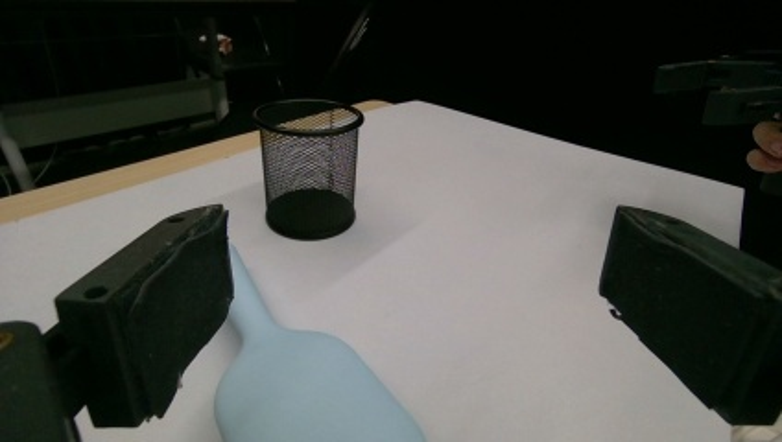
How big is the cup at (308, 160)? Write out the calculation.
Real span ~ 12.6 cm
Edge pixels: (308, 100), (308, 238)
Span in the image = 238 - 100 = 138 px
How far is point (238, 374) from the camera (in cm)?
18.6
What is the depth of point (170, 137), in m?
2.046
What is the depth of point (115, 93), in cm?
149.4
